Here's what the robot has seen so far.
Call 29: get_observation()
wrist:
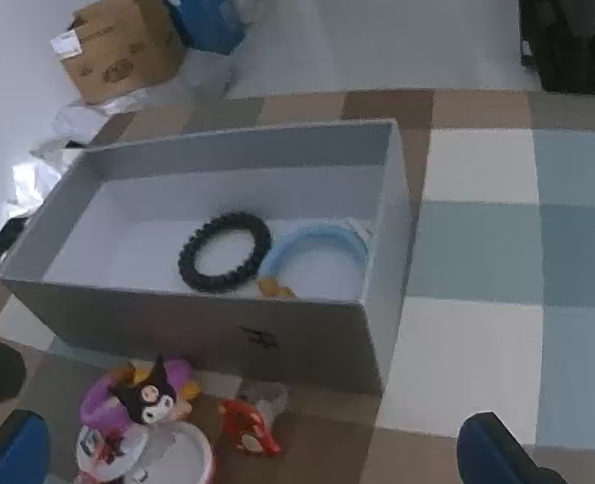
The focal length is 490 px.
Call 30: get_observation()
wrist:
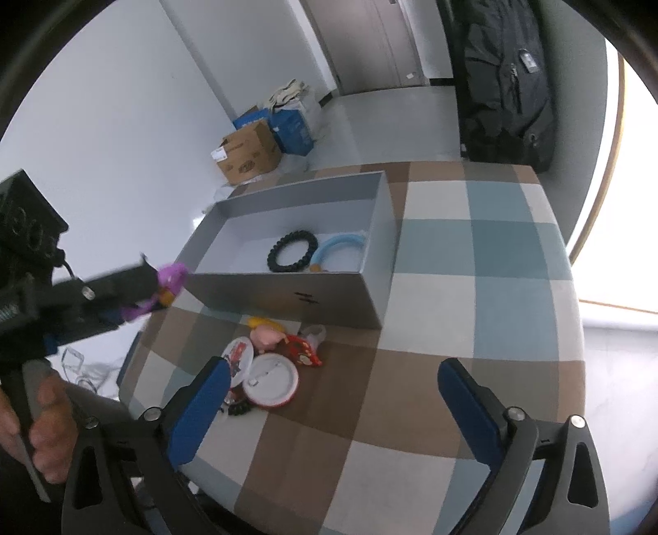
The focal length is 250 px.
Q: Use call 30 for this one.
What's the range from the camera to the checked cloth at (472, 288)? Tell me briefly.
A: The depth is 16.4 cm.
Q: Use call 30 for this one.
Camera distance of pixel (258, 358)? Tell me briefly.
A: It's roughly 17.7 cm from the lens.
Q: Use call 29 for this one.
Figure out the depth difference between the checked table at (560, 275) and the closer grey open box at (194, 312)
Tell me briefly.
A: 2.7 cm.
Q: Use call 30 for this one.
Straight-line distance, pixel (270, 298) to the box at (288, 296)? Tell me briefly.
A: Roughly 1.8 cm in a straight line.
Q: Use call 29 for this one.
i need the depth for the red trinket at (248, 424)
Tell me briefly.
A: Around 17.9 cm.
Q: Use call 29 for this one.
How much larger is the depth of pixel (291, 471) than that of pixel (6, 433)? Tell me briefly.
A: I'd say 9.5 cm.
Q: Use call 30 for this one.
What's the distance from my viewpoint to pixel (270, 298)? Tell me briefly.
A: 17.4 cm.
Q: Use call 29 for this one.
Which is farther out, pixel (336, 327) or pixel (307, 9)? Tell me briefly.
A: It would be pixel (307, 9).
